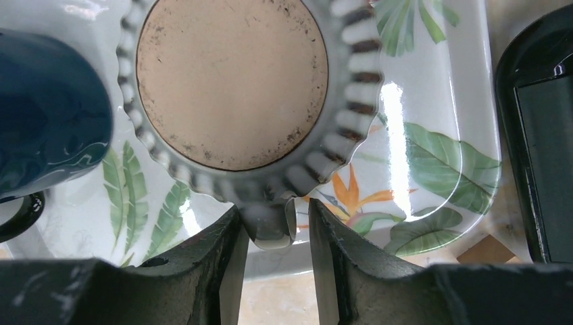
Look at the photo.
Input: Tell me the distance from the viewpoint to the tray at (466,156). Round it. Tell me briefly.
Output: Roughly 16 cm.
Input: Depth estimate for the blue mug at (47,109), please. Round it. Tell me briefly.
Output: 14 cm from the camera.
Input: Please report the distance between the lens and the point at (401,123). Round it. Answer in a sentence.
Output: I'd estimate 16 cm.
